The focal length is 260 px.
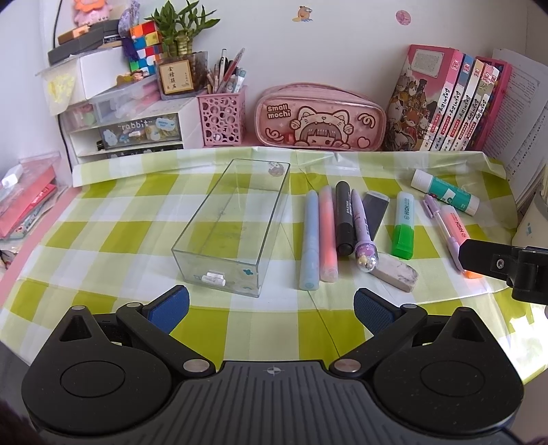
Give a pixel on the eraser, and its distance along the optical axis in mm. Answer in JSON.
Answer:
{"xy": [393, 270], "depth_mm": 220}

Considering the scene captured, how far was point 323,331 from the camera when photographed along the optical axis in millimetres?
189

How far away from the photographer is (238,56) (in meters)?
0.342

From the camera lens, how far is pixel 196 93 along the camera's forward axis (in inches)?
14.91

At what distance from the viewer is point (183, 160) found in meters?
0.348

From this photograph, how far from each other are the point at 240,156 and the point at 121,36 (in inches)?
13.23

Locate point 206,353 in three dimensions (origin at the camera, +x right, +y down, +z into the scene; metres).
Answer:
(-0.050, 0.093, 0.174)

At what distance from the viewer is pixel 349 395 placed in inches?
1.90

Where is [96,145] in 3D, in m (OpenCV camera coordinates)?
(-0.310, -0.149, 0.354)

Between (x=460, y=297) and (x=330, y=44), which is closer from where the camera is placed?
(x=460, y=297)

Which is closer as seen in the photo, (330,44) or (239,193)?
(239,193)

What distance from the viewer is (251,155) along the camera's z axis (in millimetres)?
365

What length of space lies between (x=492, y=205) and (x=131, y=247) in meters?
0.514

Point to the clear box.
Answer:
(236, 223)

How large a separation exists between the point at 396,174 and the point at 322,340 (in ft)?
0.959

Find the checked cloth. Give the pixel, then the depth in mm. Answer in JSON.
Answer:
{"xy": [102, 246], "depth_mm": 254}

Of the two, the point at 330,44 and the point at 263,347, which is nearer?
the point at 263,347

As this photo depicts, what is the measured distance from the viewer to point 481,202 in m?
0.307

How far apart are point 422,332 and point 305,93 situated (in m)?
0.376

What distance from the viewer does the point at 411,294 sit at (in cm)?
21.0
